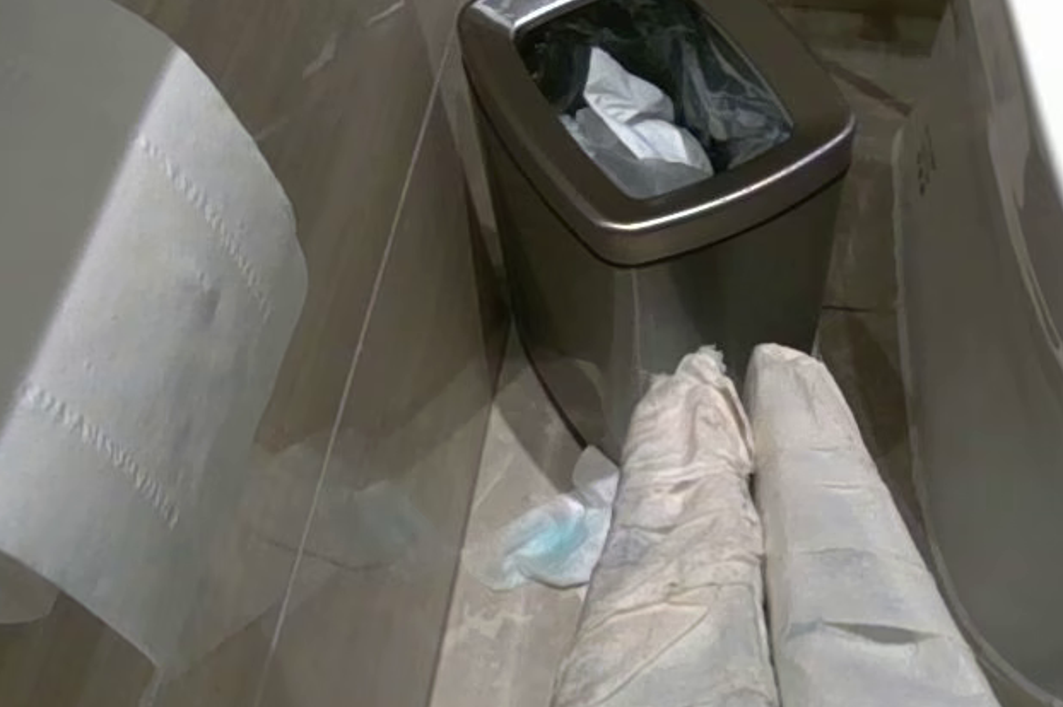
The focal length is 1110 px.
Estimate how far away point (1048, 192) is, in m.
0.452
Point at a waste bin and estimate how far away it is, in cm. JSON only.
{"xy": [665, 260], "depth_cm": 62.1}
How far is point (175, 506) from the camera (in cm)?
22.2
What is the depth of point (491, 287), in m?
0.876
